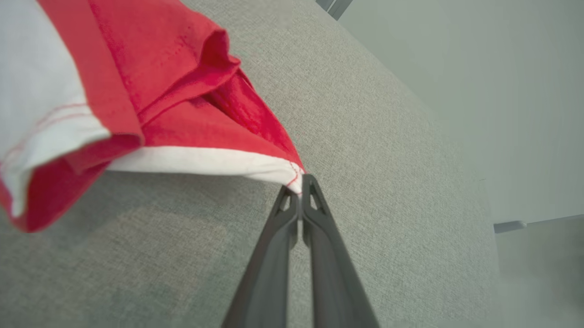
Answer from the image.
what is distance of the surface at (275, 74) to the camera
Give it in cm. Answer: 20.8 cm
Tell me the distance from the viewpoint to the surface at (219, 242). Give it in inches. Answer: 5.5 in
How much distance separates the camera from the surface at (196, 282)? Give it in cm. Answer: 13.0 cm
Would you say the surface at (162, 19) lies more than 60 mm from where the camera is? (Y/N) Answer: Y
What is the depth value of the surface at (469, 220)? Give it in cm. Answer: 30.2 cm
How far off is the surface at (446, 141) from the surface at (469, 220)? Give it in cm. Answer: 12.5 cm
